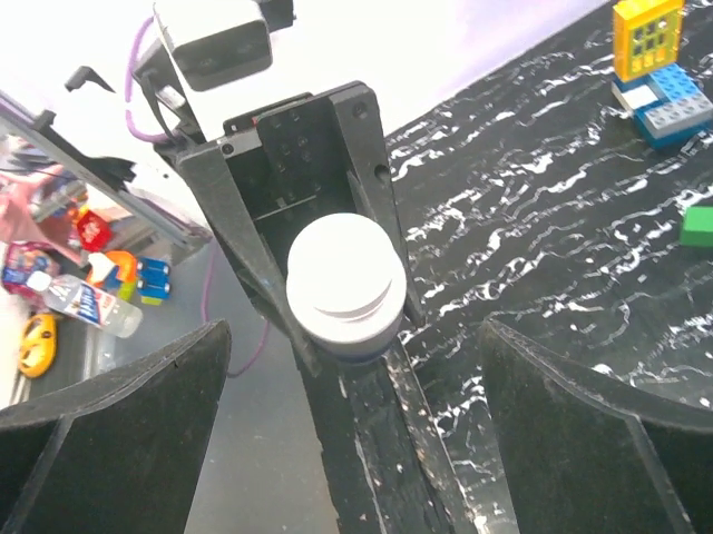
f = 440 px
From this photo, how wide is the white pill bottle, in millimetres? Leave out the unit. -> 49
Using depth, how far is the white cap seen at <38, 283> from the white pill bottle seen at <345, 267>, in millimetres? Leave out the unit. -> 785
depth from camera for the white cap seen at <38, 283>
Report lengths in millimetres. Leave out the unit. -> 734
